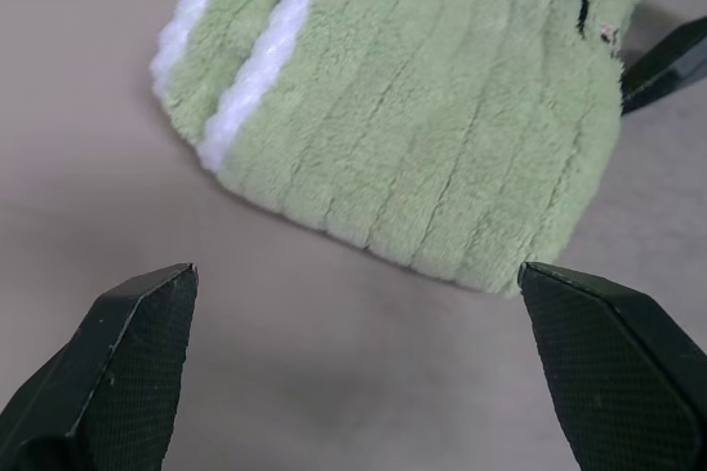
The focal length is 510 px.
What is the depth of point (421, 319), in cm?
14.7
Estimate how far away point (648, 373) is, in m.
0.06
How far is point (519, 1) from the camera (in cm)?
16.6
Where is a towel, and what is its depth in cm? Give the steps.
Location: (423, 114)
Edge pixels: (173, 18), (619, 117)
Size in pixels = sqrt((619 - 173)^2 + (117 - 18)^2) = 457 px
Real size: about 13.8 cm
Distance from the camera = focal length * real size / size in pixels = 510 * 13.8 / 457 = 15.4 cm
